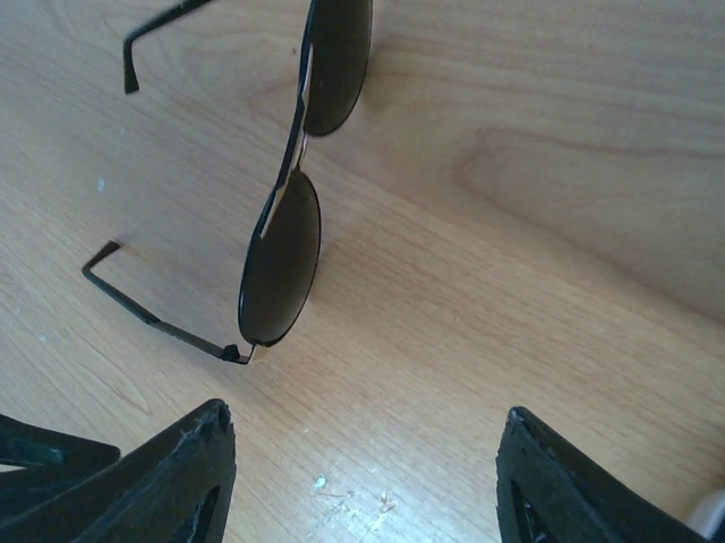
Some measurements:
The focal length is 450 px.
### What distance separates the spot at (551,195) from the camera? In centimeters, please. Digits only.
14.4

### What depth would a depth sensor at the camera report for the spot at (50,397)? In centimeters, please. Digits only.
27.2

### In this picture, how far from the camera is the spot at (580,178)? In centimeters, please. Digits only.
14.0

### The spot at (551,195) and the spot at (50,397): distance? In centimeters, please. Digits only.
30.4

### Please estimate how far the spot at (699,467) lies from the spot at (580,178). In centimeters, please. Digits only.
9.0

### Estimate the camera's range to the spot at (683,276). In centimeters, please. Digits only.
12.7

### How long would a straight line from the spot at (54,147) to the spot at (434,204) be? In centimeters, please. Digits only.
25.8

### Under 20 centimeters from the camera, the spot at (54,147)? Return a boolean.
false

